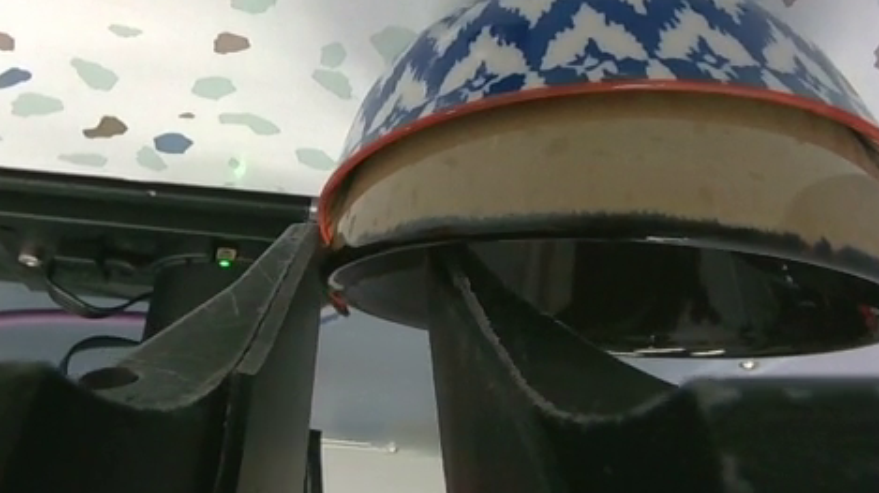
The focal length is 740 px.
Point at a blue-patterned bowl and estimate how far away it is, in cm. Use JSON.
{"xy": [565, 32], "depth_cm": 12.0}
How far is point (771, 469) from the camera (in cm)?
3.1
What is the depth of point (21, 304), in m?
0.403
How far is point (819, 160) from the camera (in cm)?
10.9
